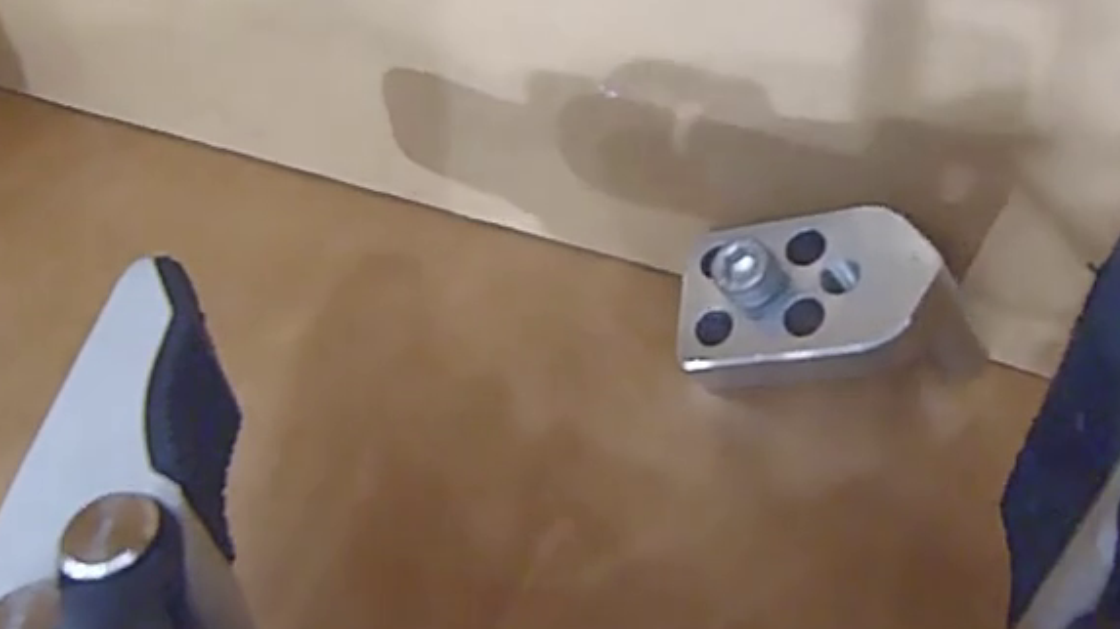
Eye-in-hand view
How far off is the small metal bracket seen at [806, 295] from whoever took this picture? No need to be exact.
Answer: 14cm
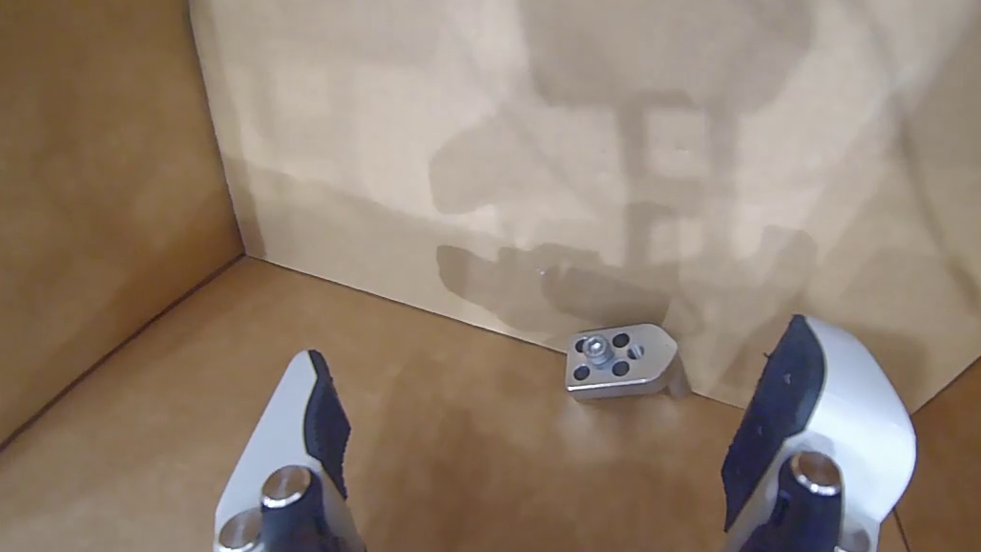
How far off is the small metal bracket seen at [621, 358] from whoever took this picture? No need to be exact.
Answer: 17cm
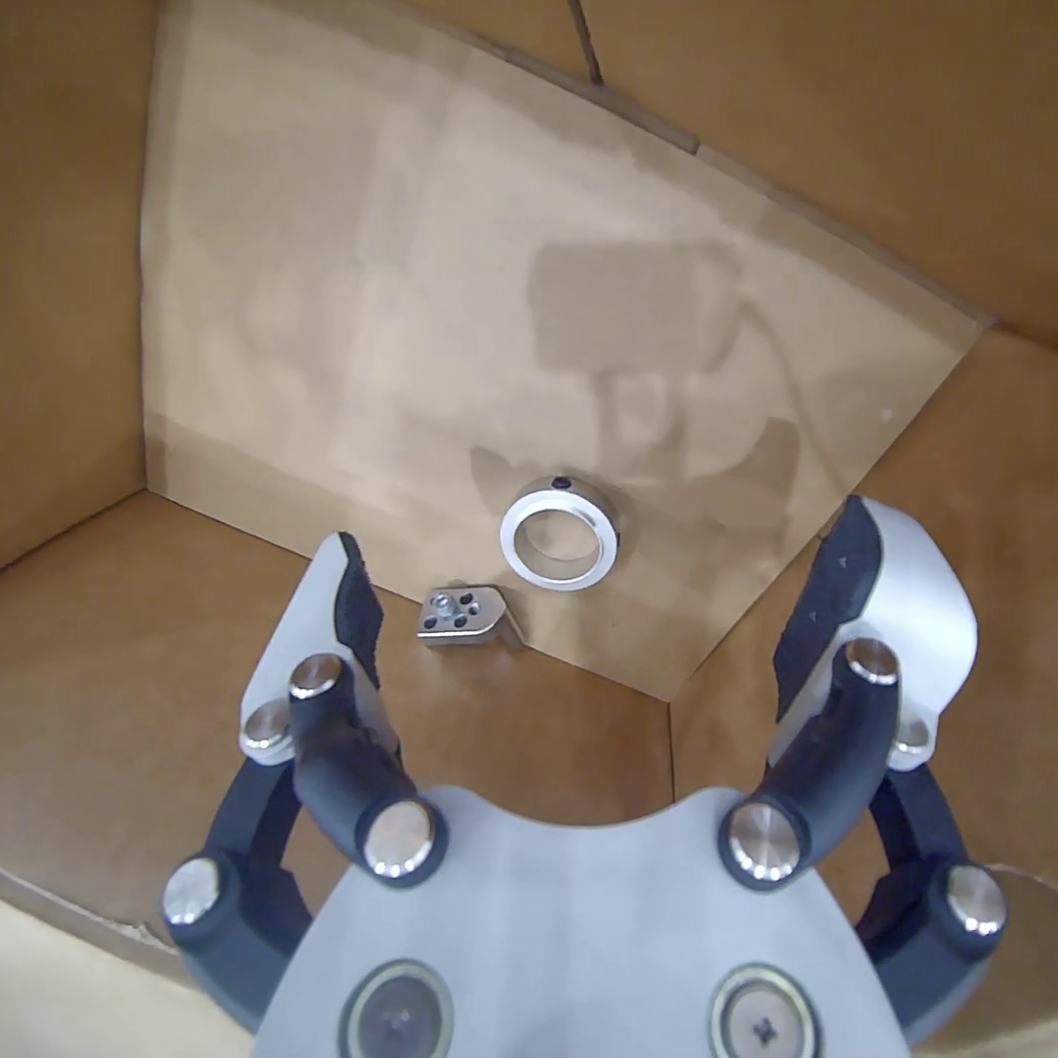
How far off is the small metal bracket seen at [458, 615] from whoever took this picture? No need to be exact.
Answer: 22cm
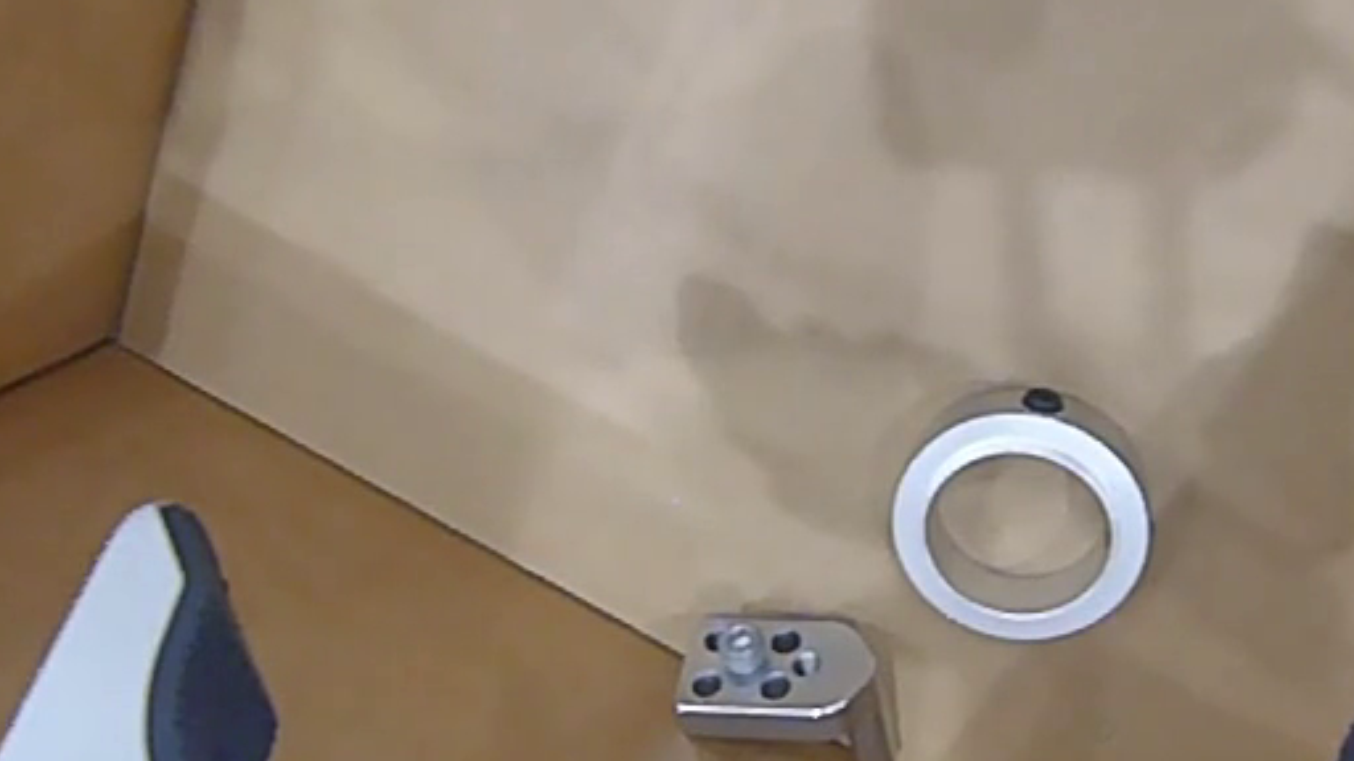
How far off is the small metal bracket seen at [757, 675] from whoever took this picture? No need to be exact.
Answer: 27cm
